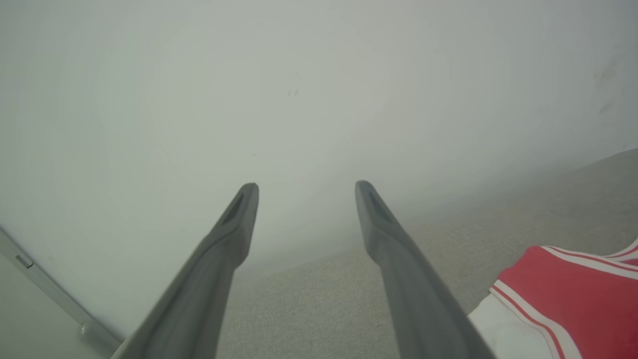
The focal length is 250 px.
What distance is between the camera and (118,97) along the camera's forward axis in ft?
1.410

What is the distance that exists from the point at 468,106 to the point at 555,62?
0.671 ft

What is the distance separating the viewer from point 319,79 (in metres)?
0.449

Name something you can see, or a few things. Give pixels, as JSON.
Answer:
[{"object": "garment", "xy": [572, 298]}]

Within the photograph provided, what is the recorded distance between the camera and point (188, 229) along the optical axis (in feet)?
1.793

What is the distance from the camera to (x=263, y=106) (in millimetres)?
458

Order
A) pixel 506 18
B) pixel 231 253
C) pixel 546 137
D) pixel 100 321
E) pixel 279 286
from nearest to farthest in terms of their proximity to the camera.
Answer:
1. pixel 231 253
2. pixel 279 286
3. pixel 506 18
4. pixel 546 137
5. pixel 100 321

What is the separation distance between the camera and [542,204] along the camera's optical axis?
392mm

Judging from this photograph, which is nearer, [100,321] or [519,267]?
[519,267]

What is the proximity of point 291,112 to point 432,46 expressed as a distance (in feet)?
0.956

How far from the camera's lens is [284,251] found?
59.0 cm

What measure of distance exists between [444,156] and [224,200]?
1.613 ft

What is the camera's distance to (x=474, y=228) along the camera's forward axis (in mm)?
384

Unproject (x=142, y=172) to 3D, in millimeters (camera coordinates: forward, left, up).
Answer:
(486, 352, -1)

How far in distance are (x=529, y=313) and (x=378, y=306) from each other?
0.515 feet

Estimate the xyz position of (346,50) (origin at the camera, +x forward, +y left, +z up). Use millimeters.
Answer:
(435, -55, 219)

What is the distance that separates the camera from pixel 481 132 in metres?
0.518

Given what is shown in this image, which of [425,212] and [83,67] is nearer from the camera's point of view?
[83,67]
